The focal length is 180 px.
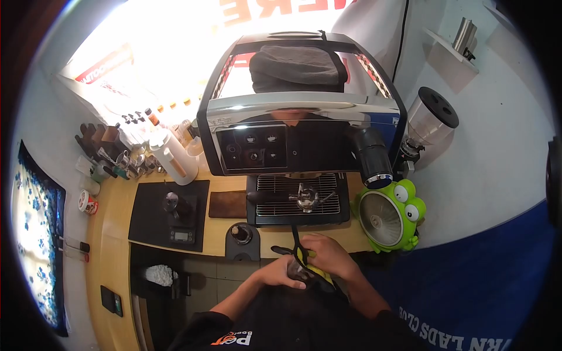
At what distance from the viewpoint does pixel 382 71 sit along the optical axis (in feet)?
0.782

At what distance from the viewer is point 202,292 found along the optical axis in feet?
4.229

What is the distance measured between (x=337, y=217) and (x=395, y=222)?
0.580ft

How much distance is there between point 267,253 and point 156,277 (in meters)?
0.705

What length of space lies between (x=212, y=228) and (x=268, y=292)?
358 mm

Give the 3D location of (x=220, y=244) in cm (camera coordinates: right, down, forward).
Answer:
(-23.4, 22.3, 59.4)

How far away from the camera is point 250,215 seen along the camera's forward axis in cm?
51.6

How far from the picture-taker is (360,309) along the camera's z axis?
31.3 centimetres

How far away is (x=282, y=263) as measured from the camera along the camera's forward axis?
41.7 cm

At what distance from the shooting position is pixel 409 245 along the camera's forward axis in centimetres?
40.4

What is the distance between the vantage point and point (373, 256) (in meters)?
0.736

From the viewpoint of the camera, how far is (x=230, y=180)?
709mm

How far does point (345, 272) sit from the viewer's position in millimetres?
334

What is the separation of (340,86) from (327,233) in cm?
54.1

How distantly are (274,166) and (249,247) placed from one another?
44.4cm

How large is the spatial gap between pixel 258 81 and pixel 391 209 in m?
0.451

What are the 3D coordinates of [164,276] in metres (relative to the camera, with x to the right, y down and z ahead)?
(-0.674, 0.525, 0.727)

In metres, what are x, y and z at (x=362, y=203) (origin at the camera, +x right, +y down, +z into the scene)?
(0.254, 0.071, 0.557)
